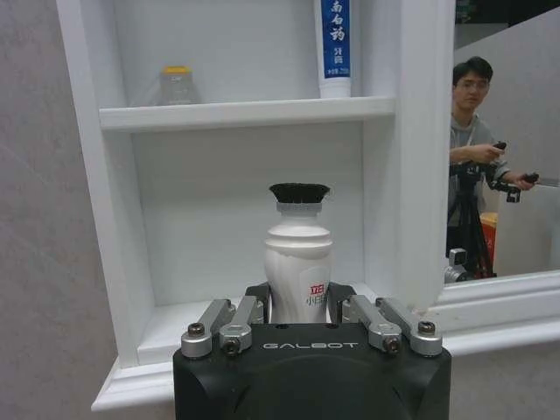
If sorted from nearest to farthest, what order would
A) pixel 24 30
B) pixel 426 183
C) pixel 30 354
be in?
pixel 426 183 < pixel 24 30 < pixel 30 354

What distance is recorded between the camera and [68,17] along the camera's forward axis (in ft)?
0.862

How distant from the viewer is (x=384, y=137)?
347 mm

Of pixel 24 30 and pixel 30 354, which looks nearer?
pixel 24 30

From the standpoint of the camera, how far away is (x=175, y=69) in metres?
0.336

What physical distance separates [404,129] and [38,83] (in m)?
0.379

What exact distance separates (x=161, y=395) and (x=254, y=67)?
346 mm

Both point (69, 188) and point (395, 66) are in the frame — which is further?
point (69, 188)

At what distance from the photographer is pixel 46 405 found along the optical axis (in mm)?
419

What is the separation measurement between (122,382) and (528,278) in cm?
42.3

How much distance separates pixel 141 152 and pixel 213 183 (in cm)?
8.5

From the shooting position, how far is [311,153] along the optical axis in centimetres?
41.0

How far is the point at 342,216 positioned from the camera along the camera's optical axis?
0.432m

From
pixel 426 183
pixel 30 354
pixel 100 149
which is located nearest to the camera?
pixel 100 149

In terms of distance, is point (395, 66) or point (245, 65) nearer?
point (395, 66)

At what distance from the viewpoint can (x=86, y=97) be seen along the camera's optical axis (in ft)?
0.906

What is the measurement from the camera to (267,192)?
0.412 metres

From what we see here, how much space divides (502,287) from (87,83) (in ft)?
1.427

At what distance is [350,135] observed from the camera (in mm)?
411

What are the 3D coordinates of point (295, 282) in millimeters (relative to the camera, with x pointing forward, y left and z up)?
(192, -8, -38)

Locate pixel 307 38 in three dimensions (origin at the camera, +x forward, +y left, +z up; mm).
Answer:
(381, -30, 197)

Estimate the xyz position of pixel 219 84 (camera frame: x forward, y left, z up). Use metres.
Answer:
(0.379, 0.068, 0.144)

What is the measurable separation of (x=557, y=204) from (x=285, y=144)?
165.9 centimetres
